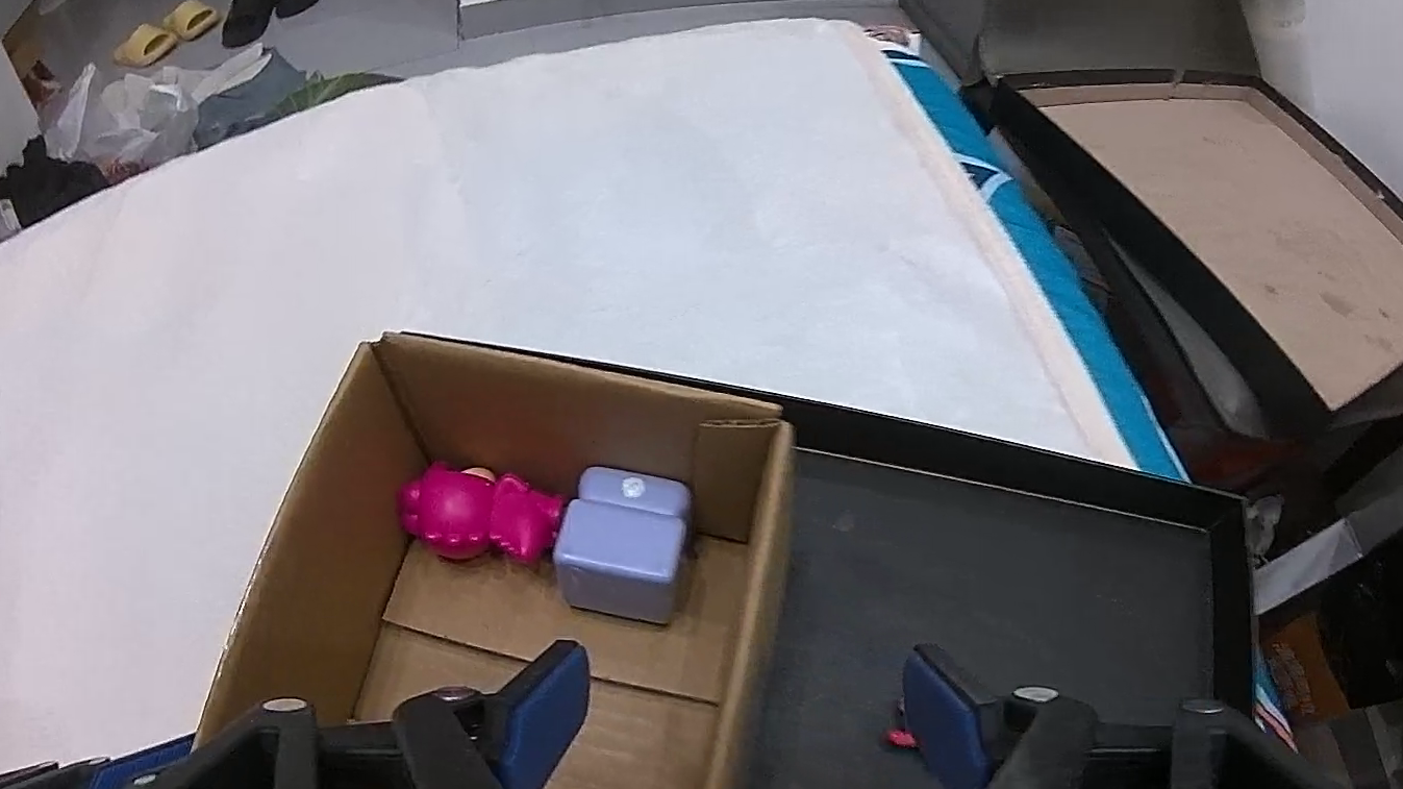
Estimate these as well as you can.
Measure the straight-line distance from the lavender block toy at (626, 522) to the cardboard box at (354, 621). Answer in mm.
~108 millimetres

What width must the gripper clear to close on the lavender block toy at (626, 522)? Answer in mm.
~42 millimetres

